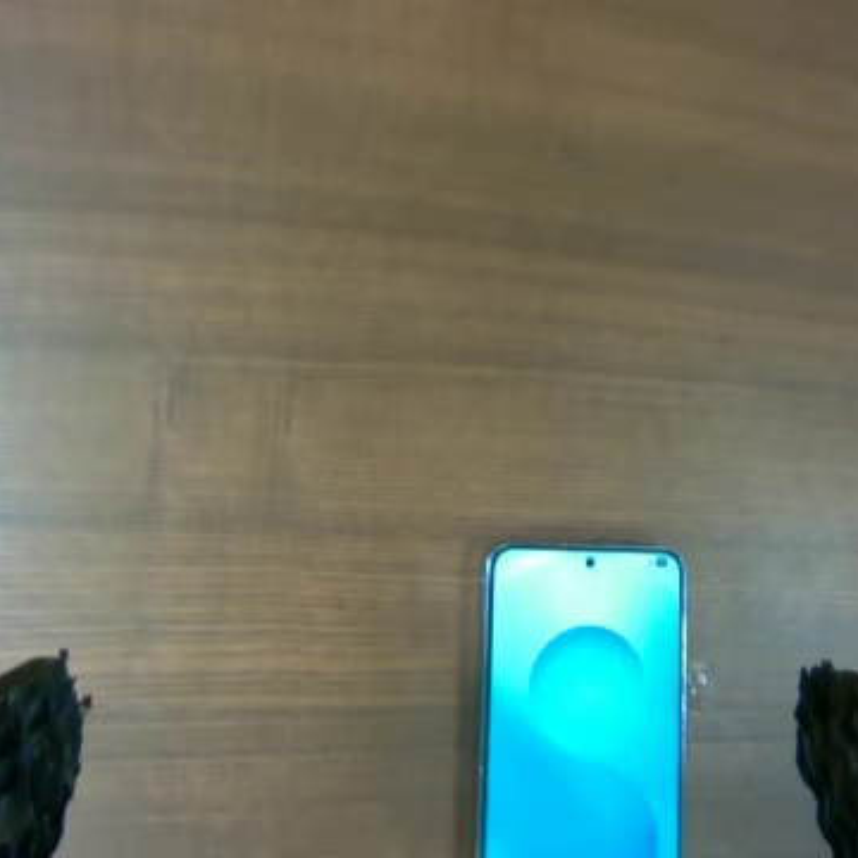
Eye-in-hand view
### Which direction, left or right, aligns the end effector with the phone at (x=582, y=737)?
right

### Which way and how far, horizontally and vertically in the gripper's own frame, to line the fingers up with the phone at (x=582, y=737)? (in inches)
1.6 right, then 5.0 down

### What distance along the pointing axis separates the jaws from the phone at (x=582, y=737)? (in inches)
4.3

